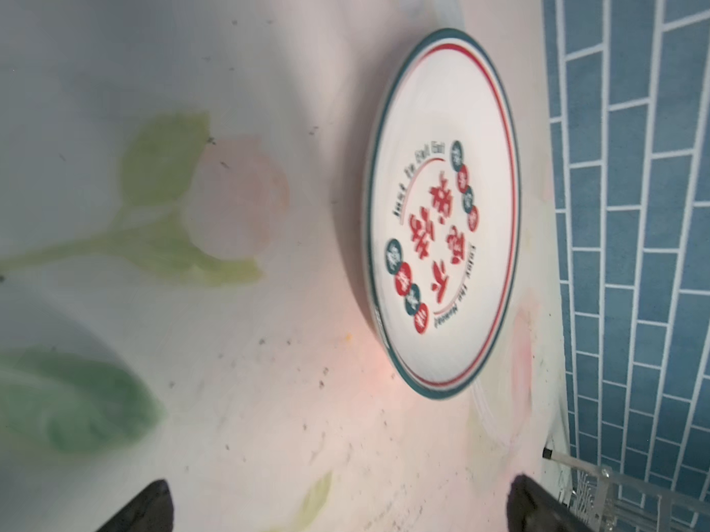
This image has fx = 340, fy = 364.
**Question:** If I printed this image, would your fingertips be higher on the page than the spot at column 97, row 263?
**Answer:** no

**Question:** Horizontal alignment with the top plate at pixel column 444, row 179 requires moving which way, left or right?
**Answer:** right

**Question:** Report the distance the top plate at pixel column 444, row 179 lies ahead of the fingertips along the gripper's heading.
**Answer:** 17.7cm

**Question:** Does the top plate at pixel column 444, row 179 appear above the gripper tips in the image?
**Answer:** yes

